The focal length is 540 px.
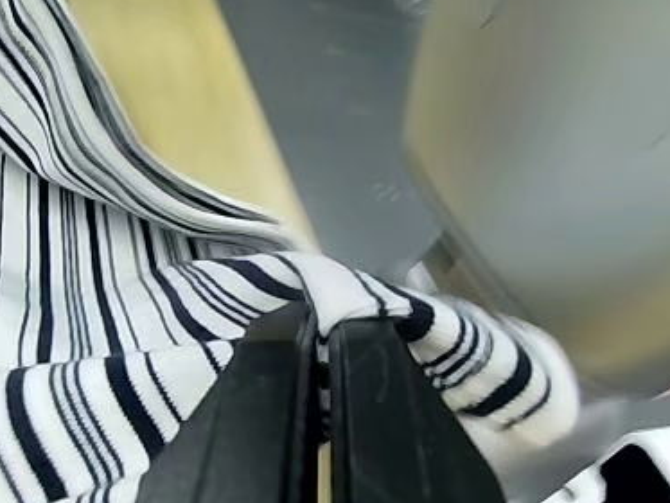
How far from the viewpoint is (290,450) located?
0.060 m

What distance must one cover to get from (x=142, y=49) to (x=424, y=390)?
12.71 inches

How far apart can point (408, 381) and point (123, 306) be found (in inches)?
5.40

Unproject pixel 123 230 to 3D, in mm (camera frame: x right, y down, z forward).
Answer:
(-79, -7, 205)

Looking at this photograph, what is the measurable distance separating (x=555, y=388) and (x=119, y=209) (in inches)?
6.60

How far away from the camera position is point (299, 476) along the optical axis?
59 millimetres

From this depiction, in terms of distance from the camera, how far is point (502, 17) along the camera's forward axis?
0.542 ft

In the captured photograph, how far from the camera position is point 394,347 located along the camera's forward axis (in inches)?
2.99

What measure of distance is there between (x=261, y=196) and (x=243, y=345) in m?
0.186

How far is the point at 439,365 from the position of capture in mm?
102

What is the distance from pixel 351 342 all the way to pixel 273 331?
0.012 metres

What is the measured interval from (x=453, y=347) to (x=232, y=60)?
29.9cm

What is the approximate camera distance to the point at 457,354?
10.5cm

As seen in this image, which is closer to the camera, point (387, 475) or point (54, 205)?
point (387, 475)

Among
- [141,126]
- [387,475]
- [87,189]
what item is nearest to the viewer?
[387,475]

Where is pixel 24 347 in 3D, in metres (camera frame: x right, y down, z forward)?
(-0.093, 0.029, 0.163)

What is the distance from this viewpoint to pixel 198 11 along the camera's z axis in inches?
15.53

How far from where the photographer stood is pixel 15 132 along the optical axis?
201 millimetres

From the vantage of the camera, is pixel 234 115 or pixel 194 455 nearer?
pixel 194 455

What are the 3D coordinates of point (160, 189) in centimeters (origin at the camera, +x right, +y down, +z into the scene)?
(-6.1, -2.2, 19.4)

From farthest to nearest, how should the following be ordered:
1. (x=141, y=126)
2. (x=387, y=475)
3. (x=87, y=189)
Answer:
(x=141, y=126), (x=87, y=189), (x=387, y=475)

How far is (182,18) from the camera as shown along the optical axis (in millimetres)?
378
